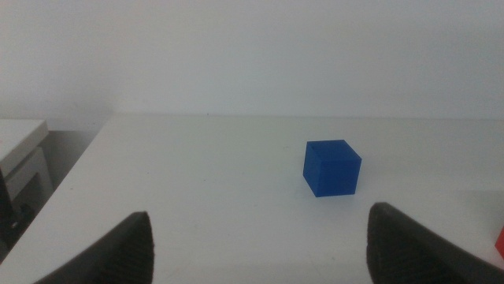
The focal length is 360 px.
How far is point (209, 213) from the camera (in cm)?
41.2
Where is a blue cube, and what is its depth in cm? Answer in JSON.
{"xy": [332, 167], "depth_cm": 42.2}
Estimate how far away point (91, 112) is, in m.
0.662
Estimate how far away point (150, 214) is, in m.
0.409
